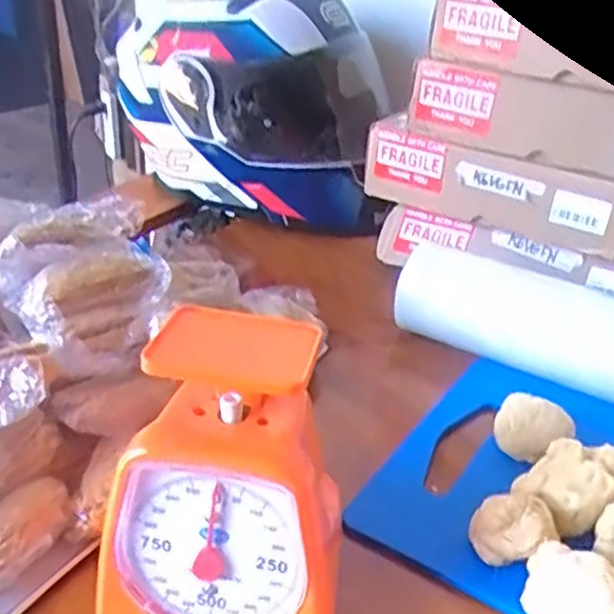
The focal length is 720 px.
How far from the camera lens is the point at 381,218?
2.726 ft

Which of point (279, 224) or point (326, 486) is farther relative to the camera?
point (279, 224)

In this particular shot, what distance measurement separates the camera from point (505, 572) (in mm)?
408

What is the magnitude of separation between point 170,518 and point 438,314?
35.0 centimetres

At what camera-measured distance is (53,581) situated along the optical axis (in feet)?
1.316

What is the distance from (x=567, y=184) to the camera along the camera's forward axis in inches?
25.42

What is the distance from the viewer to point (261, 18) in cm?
74.6

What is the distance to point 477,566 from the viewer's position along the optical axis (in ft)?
1.368

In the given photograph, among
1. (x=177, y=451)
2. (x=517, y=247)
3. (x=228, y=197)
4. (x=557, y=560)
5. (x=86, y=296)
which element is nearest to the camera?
(x=177, y=451)

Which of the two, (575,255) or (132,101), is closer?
(575,255)

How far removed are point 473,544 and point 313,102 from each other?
21.42 inches

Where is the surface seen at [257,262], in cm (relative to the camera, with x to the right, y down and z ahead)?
(-5.7, -5.1, 83.8)

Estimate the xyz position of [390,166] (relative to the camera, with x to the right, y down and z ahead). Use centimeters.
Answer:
(8.5, -14.1, 73.2)

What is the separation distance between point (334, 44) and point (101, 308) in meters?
0.449

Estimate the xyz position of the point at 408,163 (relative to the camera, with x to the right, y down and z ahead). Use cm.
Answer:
(10.2, -14.3, 72.5)

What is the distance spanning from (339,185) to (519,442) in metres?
0.412

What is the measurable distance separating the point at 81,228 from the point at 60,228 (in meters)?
0.017

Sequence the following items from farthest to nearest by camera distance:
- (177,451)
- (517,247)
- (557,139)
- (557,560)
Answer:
(517,247) → (557,139) → (557,560) → (177,451)

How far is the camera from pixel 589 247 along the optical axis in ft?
2.159

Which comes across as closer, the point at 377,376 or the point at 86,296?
the point at 86,296

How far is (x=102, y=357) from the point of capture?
1.500 ft

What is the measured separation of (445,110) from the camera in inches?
26.72

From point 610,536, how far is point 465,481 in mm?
103
